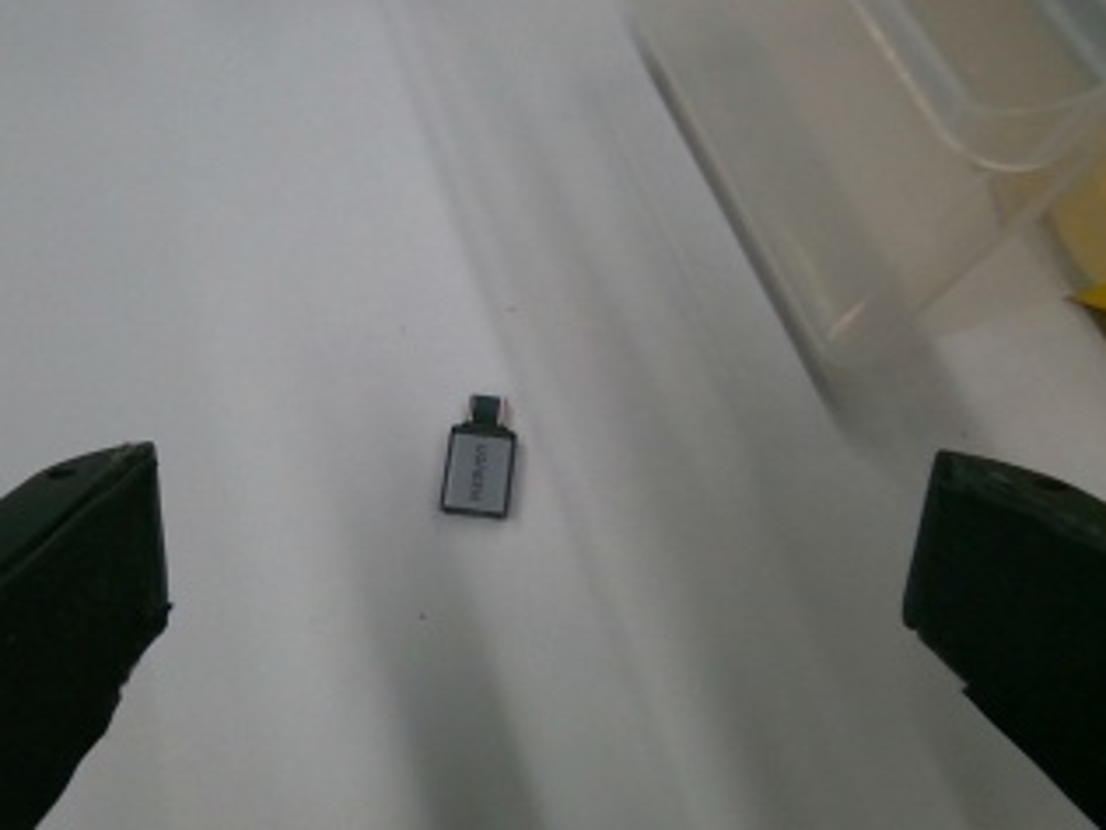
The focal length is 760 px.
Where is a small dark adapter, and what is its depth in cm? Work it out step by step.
Pixel: (477, 467)
Edge pixels: (475, 512), (485, 397)
Apparent span = sqrt((485 - 475)^2 + (512 - 397)^2) = 115 px
Actual span ≈ 2.6 cm
Depth = focal length * actual span / apparent span = 760 * 2.6 / 115 = 17.2 cm
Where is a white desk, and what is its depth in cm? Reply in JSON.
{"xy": [68, 253], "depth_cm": 18.8}
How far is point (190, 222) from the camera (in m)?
0.190
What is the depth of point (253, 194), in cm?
19.3
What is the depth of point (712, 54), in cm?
20.7
